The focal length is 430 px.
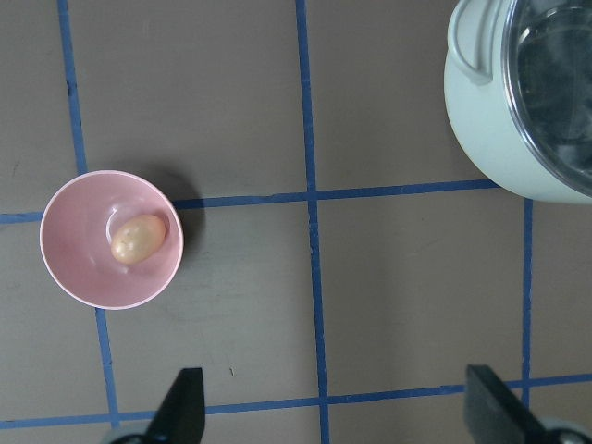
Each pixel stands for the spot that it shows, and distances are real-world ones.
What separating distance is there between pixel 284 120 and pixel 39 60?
25.7 centimetres

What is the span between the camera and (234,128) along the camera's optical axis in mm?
451

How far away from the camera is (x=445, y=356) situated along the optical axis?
0.495m

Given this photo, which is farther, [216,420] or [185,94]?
[216,420]

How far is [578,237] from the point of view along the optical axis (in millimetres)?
482

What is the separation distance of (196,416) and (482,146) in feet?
1.216

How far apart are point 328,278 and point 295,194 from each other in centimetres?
10.1

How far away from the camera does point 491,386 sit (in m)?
0.129

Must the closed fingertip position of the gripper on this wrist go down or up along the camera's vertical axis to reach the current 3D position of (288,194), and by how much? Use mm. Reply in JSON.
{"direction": "up", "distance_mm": 87}

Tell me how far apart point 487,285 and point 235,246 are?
288mm

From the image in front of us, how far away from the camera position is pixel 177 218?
1.334 ft

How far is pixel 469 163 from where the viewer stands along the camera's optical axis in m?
0.466

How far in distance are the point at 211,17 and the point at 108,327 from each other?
35.1 centimetres

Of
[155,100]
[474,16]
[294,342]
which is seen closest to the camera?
[474,16]

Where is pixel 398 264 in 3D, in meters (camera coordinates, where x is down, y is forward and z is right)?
(0.048, 0.478, 0.110)

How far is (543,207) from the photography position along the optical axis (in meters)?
0.476

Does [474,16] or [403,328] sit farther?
[403,328]

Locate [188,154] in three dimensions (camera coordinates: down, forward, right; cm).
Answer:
(-7.1, 45.3, -11.8)

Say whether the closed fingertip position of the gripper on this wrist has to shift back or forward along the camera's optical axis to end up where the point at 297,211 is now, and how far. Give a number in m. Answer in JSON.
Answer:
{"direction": "forward", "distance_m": 0.305}

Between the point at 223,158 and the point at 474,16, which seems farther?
the point at 223,158

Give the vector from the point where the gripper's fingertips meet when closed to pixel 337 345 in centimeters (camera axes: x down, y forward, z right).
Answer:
(8.3, 32.7, 3.0)

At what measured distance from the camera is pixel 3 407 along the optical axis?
48.2cm

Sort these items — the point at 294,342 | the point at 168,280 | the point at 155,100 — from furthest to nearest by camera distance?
the point at 294,342 > the point at 155,100 > the point at 168,280

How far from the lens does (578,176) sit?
357mm

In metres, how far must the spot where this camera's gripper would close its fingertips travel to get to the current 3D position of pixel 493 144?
0.311

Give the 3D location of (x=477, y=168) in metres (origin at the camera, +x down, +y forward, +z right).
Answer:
(-0.057, 0.467, 0.194)

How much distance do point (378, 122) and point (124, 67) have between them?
270mm
